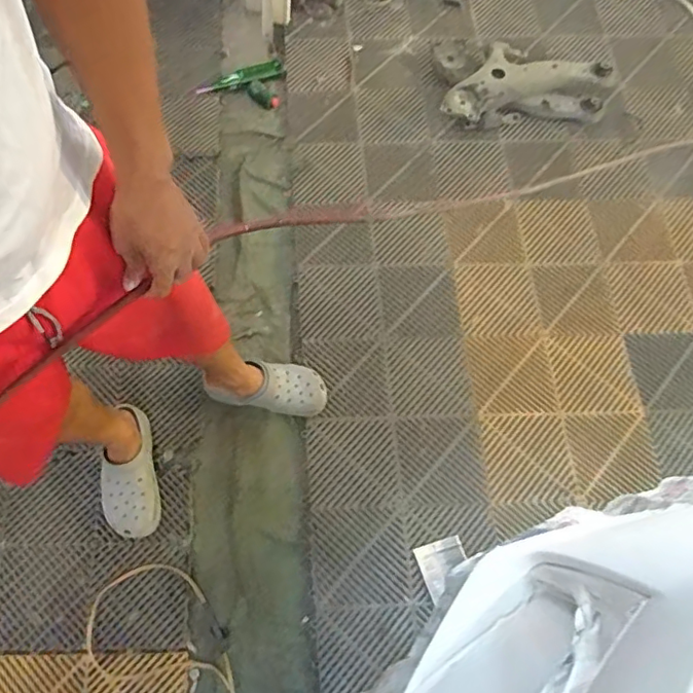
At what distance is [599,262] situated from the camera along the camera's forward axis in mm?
1620

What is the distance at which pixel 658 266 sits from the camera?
64.20 inches

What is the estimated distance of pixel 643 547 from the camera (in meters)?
0.931

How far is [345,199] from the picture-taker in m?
1.569

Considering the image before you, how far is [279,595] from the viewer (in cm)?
123.0

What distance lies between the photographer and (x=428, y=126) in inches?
65.44

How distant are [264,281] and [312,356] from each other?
0.232 metres

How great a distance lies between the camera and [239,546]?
1.255m

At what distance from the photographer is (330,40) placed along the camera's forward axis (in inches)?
69.81

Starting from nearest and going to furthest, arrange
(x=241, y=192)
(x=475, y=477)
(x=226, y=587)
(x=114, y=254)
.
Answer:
1. (x=114, y=254)
2. (x=226, y=587)
3. (x=475, y=477)
4. (x=241, y=192)

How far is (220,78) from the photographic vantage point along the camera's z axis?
1.692 metres

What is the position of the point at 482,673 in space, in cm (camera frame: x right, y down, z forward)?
(16.0, 40.0, 74.3)

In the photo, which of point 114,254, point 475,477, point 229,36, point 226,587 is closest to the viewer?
point 114,254

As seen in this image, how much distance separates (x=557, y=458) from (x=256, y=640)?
2.535 ft

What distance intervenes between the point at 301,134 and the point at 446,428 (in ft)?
3.017

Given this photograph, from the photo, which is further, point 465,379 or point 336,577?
point 465,379

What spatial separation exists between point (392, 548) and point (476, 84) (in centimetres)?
124.1

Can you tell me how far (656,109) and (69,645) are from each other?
2.178 metres

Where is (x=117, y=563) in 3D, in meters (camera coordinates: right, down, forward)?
(-0.487, 0.460, 1.179)

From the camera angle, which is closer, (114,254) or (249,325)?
(114,254)

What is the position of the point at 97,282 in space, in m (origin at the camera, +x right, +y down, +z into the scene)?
(-0.279, -0.072, 0.616)

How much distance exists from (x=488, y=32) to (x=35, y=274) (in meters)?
1.709

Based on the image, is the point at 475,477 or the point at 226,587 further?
the point at 475,477
